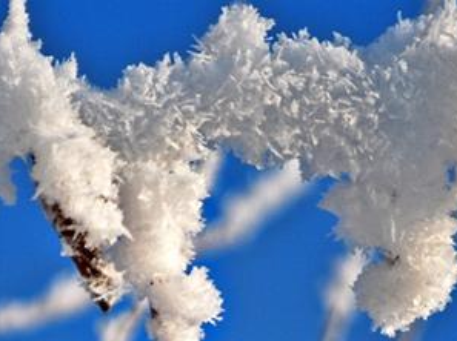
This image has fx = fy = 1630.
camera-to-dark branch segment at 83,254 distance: 0.22 m
